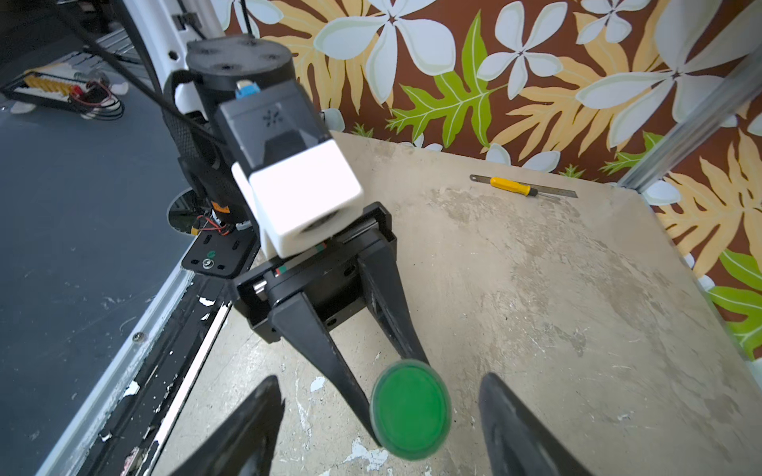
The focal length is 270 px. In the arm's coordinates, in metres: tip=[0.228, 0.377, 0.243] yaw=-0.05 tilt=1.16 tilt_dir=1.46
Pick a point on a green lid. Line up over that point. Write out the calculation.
Green lid: at (411, 410)
Spot straight below the gripper: (375, 400)
Error right in the image: about 0.014 m
Error up in the image: about -0.003 m
Image right, in the arm's axes = (cos(yaw), sin(yaw)) = (cos(-0.05), sin(-0.05)) = (0.999, -0.050)
Image up, in the arm's axes = (-sin(yaw), cos(yaw)) = (0.050, 0.999)
Move = error right * image right + error up * image up = 0.014 * (0.999, -0.050) + (-0.003) * (0.050, 0.999) = (0.014, -0.004) m
New position = tip + move = (0.228, 0.377) + (0.014, -0.004) = (0.242, 0.373) m
Distance to move = sqrt(0.014^2 + (-0.004)^2) = 0.015 m
Lined up already (within 0.02 m)? 0.015 < 0.02, so yes
